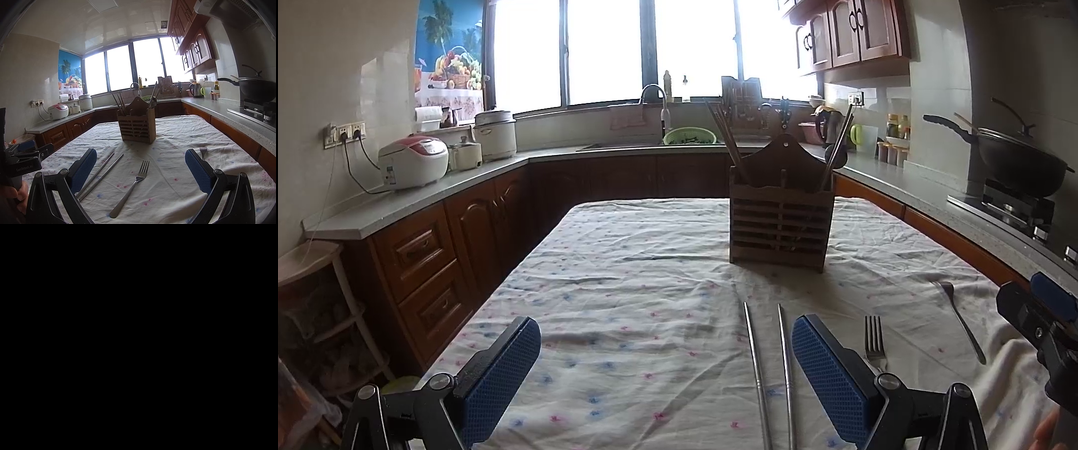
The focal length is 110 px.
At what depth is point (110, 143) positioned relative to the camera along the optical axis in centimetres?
45.2

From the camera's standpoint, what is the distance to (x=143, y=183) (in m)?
0.21

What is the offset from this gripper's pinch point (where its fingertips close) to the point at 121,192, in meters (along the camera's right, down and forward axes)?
(-0.043, 0.125, 0.058)

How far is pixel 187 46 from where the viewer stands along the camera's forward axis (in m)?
1.29

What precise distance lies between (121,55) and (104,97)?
1.07 metres

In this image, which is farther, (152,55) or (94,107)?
(94,107)

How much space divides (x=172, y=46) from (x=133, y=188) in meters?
2.53

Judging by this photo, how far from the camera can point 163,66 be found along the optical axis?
2.06 metres

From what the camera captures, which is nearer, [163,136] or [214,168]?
[214,168]

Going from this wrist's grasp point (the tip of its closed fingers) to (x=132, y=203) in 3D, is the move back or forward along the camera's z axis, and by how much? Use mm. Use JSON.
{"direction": "forward", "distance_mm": 28}

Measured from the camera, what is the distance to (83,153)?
37.2 centimetres

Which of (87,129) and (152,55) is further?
(152,55)

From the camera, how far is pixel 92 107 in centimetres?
190.6

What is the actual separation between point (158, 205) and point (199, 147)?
0.813 feet

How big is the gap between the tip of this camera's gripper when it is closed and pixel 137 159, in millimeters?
208

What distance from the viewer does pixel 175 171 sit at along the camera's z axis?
0.23 meters

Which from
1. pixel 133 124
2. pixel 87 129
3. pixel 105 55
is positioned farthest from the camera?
pixel 105 55

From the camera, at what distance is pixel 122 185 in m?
0.21

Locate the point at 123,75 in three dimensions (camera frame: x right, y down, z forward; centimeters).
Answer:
(-37.2, -97.8, 226.5)

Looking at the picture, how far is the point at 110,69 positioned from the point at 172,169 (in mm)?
2545

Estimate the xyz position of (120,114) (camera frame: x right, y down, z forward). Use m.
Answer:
(-0.085, -0.017, 0.459)

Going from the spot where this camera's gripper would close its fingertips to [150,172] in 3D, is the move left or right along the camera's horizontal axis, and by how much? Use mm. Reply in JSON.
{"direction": "right", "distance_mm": 24}

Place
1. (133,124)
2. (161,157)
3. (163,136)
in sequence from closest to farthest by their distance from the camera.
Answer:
(161,157)
(133,124)
(163,136)

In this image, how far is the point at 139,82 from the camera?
80.37 inches

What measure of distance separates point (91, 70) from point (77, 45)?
809 millimetres

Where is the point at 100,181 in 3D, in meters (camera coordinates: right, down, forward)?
(-0.101, 0.162, 0.223)

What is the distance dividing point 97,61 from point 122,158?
2.67 metres
